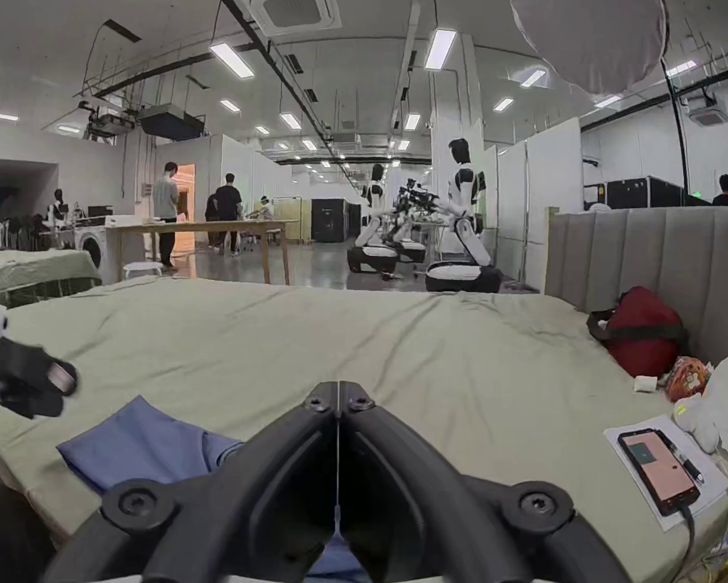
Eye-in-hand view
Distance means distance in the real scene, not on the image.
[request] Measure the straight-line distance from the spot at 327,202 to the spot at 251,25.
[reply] 510.7 cm
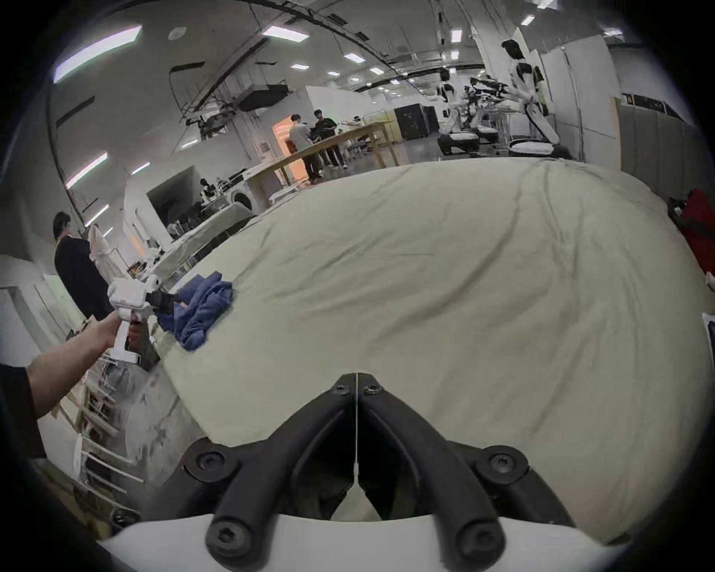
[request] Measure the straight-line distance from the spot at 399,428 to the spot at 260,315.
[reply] 30.9 cm
